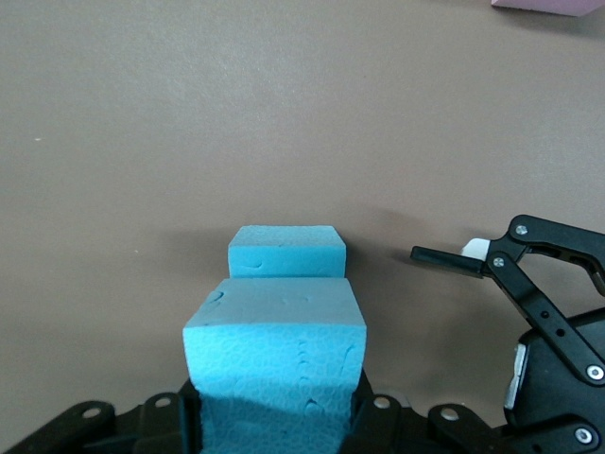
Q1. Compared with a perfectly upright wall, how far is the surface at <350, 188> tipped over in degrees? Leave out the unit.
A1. 90

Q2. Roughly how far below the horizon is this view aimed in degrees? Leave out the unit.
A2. 79

